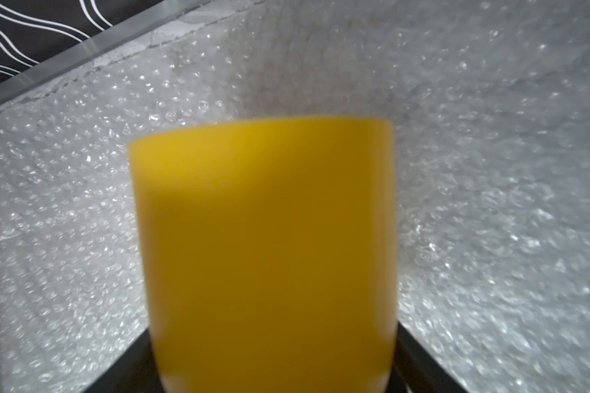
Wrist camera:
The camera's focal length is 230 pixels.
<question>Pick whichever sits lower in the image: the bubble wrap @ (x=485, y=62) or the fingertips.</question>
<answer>The fingertips.</answer>
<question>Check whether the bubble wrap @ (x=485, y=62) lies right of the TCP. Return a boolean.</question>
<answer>true</answer>
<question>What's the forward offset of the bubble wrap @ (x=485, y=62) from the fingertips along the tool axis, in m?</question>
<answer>0.050 m forward.</answer>
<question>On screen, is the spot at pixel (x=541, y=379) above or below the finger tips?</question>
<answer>Below.</answer>
